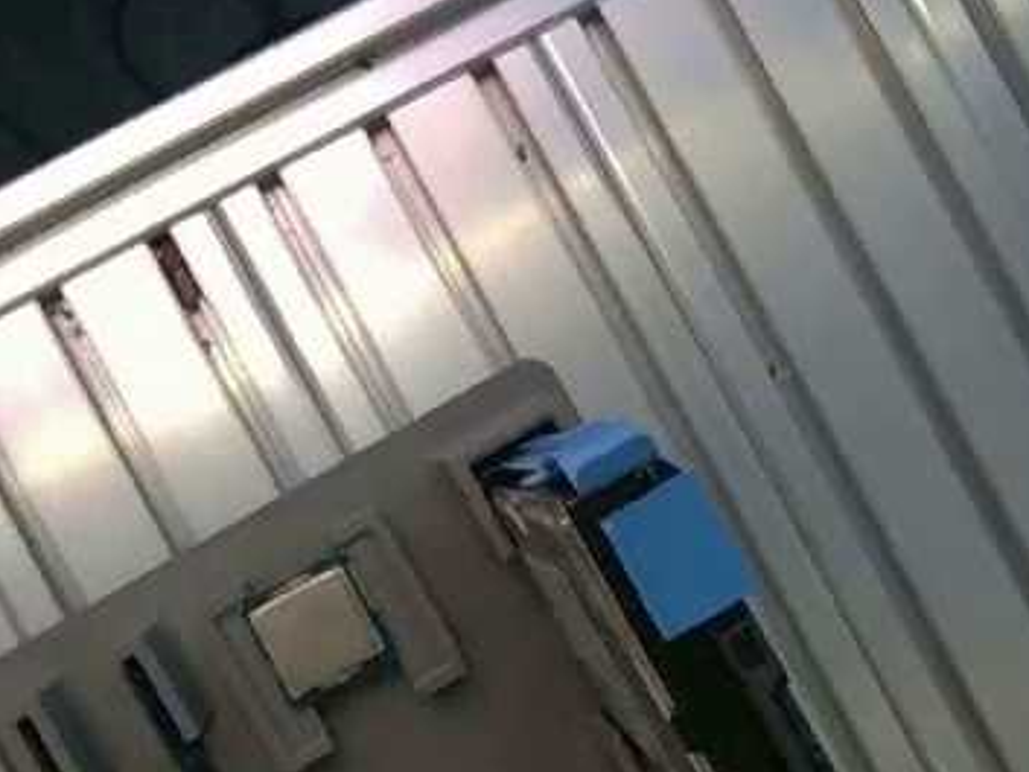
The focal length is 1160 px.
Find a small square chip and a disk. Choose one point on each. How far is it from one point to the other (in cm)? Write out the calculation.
Small square chip: pixel (313, 636), depth ≈ 35.1 cm
Disk: pixel (677, 584), depth ≈ 21.7 cm
Gap in the image plane ≈ 8.7 cm
Depth gap = 35.1 − 21.7 = 13.4 cm
Straight-line distance = √(gap in the image plane² + depth gap²) = √(8.7² + 13.4²) = 16.0 cm
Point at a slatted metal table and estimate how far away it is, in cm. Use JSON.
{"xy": [998, 147], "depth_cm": 38.5}
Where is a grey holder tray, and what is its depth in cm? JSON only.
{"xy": [432, 487], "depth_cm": 36.6}
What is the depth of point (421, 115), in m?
0.379
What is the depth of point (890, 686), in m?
0.379
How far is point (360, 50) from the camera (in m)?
0.380
